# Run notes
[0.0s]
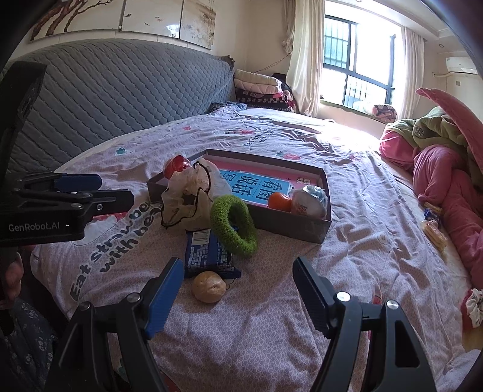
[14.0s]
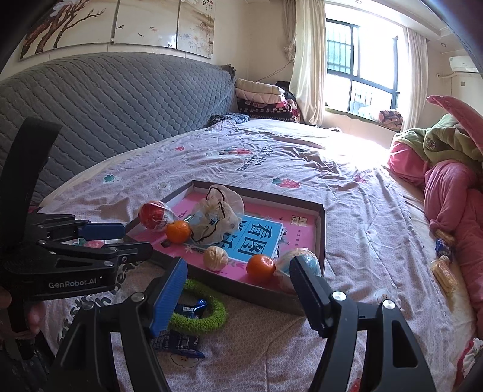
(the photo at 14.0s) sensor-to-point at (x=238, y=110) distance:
177 centimeters
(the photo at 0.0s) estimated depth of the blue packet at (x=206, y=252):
20 centimeters
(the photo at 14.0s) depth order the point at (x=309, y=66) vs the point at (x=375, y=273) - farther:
The point at (x=309, y=66)
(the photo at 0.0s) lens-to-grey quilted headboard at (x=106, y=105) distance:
56 centimeters
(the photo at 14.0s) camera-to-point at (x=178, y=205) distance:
38 centimeters
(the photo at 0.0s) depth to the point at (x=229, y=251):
19 centimeters
